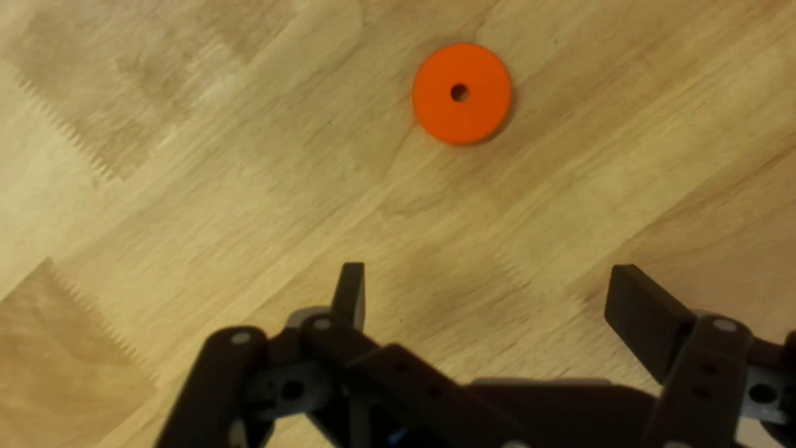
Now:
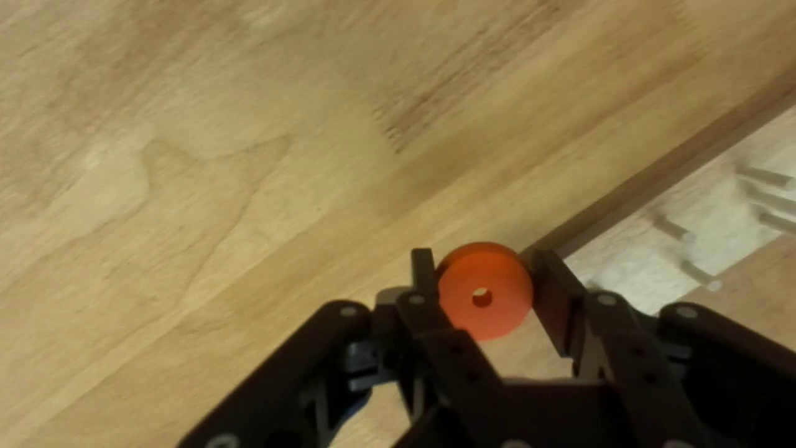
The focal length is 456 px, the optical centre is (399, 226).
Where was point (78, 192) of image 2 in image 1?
[286, 39]
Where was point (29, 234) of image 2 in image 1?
[230, 93]
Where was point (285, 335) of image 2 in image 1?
[508, 214]
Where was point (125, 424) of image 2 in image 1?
hidden
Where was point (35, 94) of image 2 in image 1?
out of view
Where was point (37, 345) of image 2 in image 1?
[223, 235]
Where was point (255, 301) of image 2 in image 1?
[474, 168]
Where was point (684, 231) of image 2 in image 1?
out of view
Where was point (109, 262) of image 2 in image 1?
[311, 124]
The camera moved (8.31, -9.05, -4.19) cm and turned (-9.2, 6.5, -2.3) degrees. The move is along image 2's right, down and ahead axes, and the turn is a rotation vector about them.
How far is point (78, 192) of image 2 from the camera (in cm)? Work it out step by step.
Same point in image 1: (286, 39)
Lens distortion: small
Corrected for the turn = (286, 39) rotated by (9.2, -6.5, 2.3) degrees = (227, -69)
Disparity in y = -69 - 192 = -261 px
Pixels from centre = -69 - 226 = -295 px
Depth = (focal length * move down - pixels from centre * move ahead) / disparity = (456 * (-9.05) - (-295) * (-4.19)) / (-261) = (-4126.8 - 1236.05) / (-261) = -5362.85 / (-261) = 20.5 cm
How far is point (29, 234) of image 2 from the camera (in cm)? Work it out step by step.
Same point in image 1: (230, 93)
Lens distortion: small
Corrected for the turn = (230, 93) rotated by (9.2, -6.5, 2.3) degrees = (162, -10)
Disparity in y = -10 - 234 = -244 px
Pixels from centre = -10 - 226 = -236 px
Depth = (focal length * move down - pixels from centre * move ahead) / disparity = (456 * (-9.05) - (-236) * (-4.19)) / (-244) = (-4126.8 - 988.84) / (-244) = -5115.64 / (-244) = 21.0 cm
